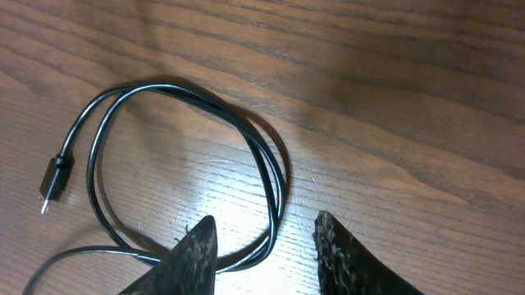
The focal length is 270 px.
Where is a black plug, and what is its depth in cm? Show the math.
Position in the image: (61, 164)
Endpoints: (42, 180), (63, 188)
Size in the image = sqrt((63 - 42)^2 + (188 - 180)^2) = 22 px
Actual size: about 1.6 cm
Depth = focal length * actual size / size in the image = 270 * 1.6 / 22 = 19.6 cm
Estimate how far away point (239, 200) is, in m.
0.168
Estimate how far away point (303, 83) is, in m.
0.150
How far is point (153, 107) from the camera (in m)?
0.172
